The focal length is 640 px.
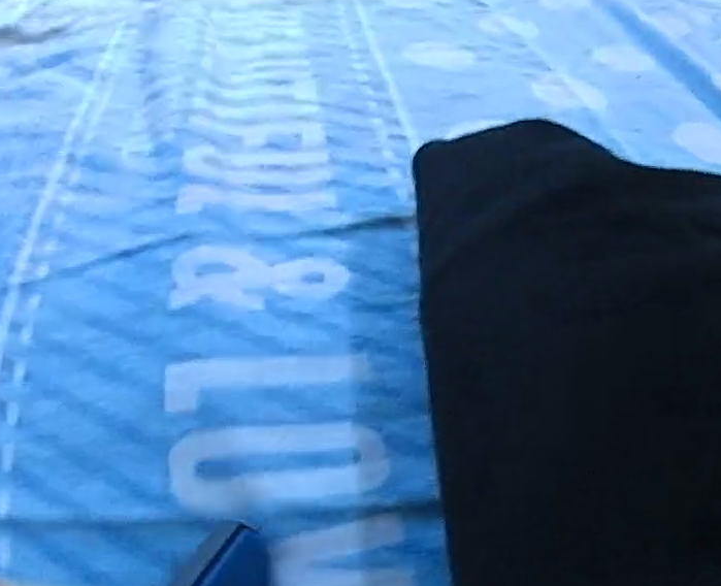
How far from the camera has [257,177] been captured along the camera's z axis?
194mm

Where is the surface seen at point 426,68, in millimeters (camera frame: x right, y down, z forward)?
(24, -93, 250)

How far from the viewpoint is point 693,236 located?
11.1 centimetres

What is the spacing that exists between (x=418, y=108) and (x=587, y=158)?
0.105m

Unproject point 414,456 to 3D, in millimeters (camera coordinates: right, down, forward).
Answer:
(11, 34, 129)

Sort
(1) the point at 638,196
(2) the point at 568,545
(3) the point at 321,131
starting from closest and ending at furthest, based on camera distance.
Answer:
(2) the point at 568,545, (1) the point at 638,196, (3) the point at 321,131

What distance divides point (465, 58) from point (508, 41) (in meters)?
0.032

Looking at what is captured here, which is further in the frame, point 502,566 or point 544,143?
point 544,143

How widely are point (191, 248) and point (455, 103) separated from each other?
116mm

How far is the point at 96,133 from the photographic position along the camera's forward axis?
0.714ft

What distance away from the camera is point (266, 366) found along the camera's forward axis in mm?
144

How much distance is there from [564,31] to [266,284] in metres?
0.216

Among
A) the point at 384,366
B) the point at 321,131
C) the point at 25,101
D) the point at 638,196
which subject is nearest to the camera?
the point at 638,196

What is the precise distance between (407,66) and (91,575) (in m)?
0.217

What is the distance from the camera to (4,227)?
183mm

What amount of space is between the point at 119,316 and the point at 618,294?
11.9cm

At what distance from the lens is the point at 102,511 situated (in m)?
0.120

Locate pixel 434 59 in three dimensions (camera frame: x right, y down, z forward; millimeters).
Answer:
(28, -100, 256)

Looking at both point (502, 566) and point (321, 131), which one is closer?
point (502, 566)

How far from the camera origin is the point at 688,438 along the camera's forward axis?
0.095m

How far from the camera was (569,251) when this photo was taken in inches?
4.75

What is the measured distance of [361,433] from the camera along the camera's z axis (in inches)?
5.21

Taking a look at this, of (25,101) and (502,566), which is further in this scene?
(25,101)
